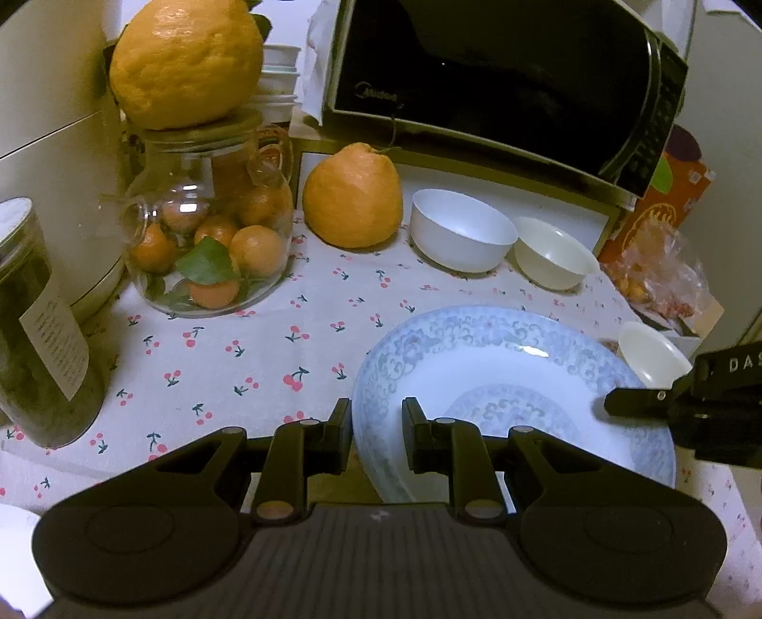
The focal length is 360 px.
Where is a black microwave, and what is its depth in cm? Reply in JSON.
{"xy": [572, 84], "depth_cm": 26.6}
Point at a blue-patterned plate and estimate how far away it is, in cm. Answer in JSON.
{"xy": [498, 368], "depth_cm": 21.1}
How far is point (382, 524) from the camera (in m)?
0.056
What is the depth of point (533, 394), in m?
0.205
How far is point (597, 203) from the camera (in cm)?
43.4
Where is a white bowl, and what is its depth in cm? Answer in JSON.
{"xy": [437, 231], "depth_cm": 29.9}
